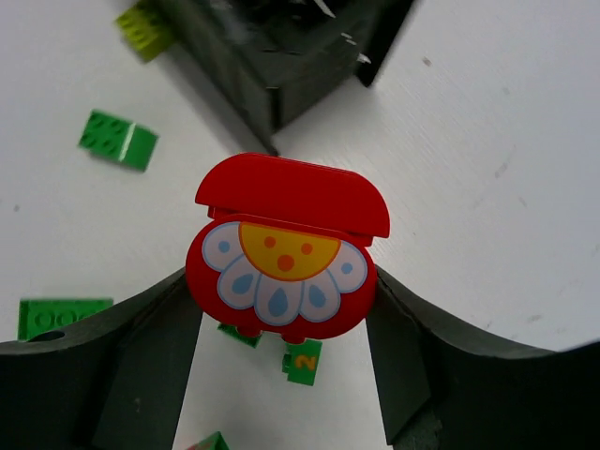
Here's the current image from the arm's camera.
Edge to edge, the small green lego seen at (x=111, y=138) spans 1.3 inches.
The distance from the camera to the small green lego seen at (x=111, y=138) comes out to 10.9 inches.
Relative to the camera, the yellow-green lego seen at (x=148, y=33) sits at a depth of 11.2 inches.
